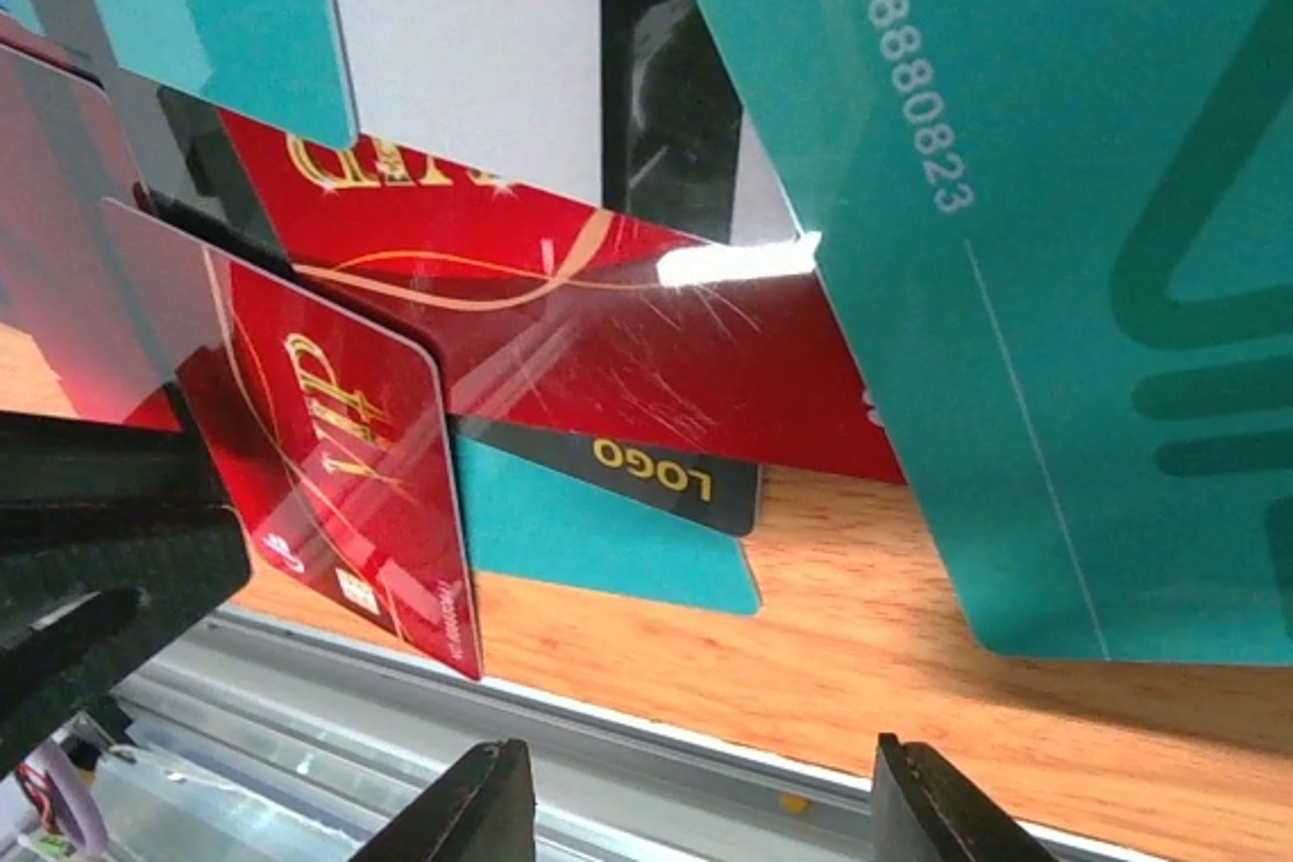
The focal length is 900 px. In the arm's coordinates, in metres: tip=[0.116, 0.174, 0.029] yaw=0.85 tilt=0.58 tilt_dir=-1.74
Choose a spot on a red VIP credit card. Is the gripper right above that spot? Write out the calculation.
Red VIP credit card: at (575, 318)
Where the gripper would land: (794, 635)
Error right in the picture ≈ -0.027 m
Error up in the picture ≈ 0.039 m
Picture right, in the arm's axes = (cos(yaw), sin(yaw)) = (cos(0.85), sin(0.85)) = (0.660, 0.751)
Picture up, in the arm's axes = (-sin(yaw), cos(yaw)) = (-0.751, 0.660)
Move = error right · picture right + error up · picture up = -0.027 · (0.660, 0.751) + 0.039 · (-0.751, 0.660) = (-0.047, 0.005) m
Goal = tip + move = (0.116, 0.174) + (-0.047, 0.005) = (0.069, 0.179) m
Length of the move = √((-0.047)² + 0.005²) = 0.047 m
Lined up (within 0.02 m)? 0.047 ≥ 0.02, so no
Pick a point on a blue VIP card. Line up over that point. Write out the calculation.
Blue VIP card: at (1108, 178)
Where the gripper would land: (794, 635)
Error right in the picture ≈ 0.018 m
Error up in the picture ≈ 0.064 m
Picture right, in the arm's axes = (cos(yaw), sin(yaw)) = (cos(0.85), sin(0.85)) = (0.660, 0.751)
Picture up, in the arm's axes = (-sin(yaw), cos(yaw)) = (-0.751, 0.660)
Move = error right · picture right + error up · picture up = 0.018 · (0.660, 0.751) + 0.064 · (-0.751, 0.660) = (-0.036, 0.056) m
Goal = tip + move = (0.116, 0.174) + (-0.036, 0.056) = (0.080, 0.230) m
Length of the move = √((-0.036)² + 0.056²) = 0.067 m
Lined up to begin with (within 0.02 m)? 0.067 ≥ 0.02, so no
